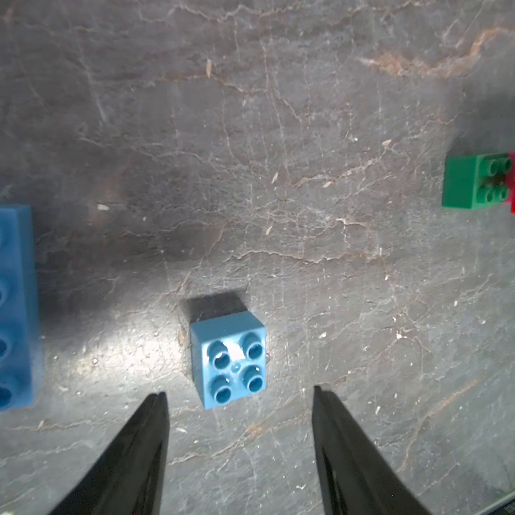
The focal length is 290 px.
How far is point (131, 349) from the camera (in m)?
0.13
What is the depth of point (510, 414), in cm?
31.2
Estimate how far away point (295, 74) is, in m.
0.14
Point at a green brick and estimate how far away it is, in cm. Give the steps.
Pixel: (476, 188)
Endpoints: (477, 155), (477, 208)
Size in pixels = 208 - 155 = 53 px
Physical size ≈ 3.1 cm
Depth = focal length · physical size / size in pixels = 290 · 3.1 / 53 = 17.0 cm
